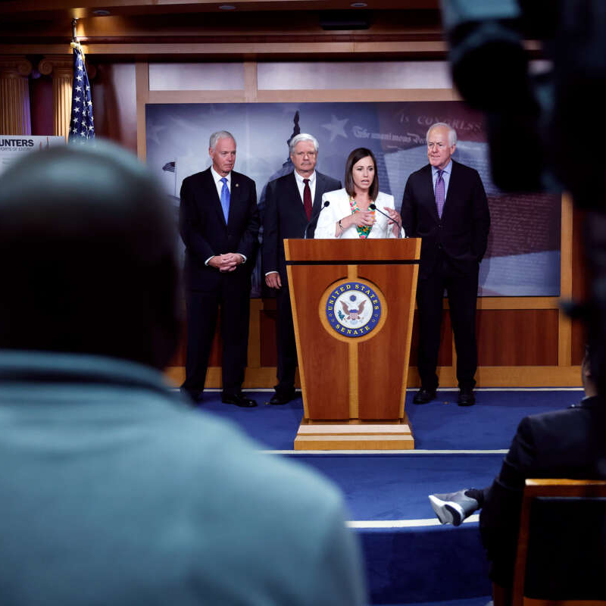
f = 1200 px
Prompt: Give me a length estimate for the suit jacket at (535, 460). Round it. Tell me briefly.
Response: Roughly 0.8 m.

